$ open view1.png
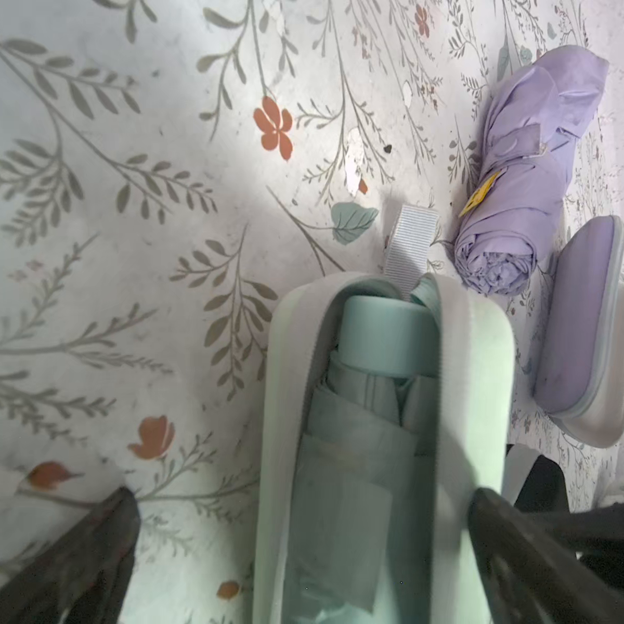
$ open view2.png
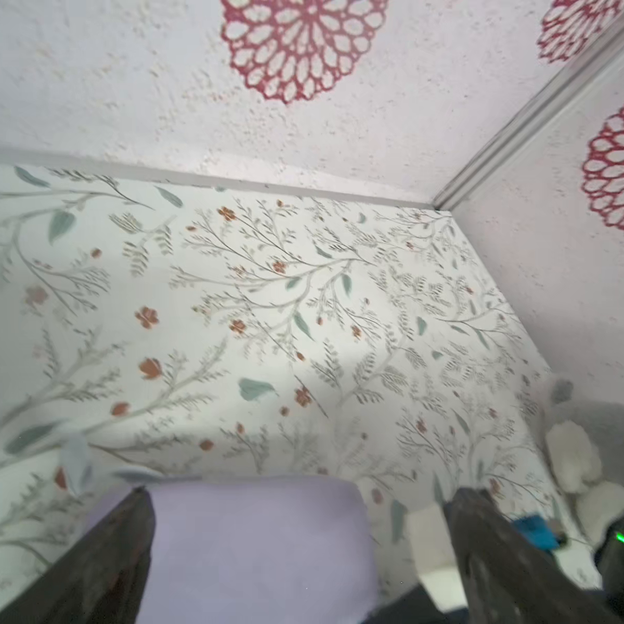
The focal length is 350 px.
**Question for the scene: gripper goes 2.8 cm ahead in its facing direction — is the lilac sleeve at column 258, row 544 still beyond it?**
yes

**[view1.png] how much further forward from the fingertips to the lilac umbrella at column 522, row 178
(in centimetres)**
14.2

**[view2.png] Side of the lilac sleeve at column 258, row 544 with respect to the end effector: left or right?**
left

